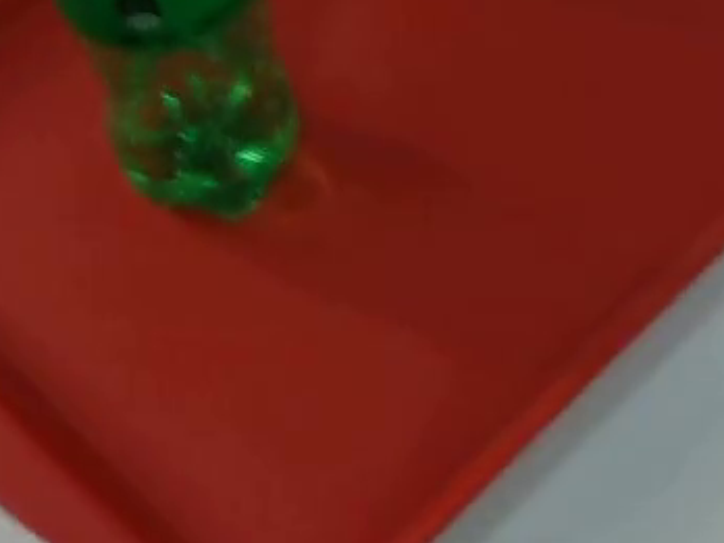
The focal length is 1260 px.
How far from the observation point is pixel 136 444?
39.2 centimetres

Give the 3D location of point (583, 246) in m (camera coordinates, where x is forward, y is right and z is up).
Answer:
(0.416, 0.070, 0.008)

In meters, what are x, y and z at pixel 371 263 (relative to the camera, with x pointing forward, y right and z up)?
(0.418, 0.003, 0.003)

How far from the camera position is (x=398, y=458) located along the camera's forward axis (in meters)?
0.38

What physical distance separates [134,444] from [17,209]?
101 millimetres

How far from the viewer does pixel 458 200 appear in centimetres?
42.7

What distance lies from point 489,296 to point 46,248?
0.15 meters

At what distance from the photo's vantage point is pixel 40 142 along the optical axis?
0.45 metres

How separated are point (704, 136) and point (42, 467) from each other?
0.782ft

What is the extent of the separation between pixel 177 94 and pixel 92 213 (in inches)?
3.09

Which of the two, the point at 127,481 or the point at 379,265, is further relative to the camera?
the point at 379,265

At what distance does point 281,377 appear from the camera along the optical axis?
1.313ft

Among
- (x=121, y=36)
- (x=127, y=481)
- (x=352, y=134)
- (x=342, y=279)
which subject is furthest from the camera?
(x=352, y=134)

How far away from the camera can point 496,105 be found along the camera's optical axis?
1.458ft

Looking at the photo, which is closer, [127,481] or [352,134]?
[127,481]

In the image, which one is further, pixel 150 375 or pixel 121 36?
pixel 150 375

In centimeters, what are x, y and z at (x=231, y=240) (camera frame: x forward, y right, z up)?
(42.6, -4.4, 1.1)

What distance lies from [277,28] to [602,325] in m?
0.16

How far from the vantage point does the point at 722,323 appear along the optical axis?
404 millimetres

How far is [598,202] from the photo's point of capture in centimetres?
42.3

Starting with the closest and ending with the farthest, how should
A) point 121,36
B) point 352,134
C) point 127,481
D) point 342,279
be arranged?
1. point 121,36
2. point 127,481
3. point 342,279
4. point 352,134

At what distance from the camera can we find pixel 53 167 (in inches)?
17.46

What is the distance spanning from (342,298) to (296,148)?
0.06m
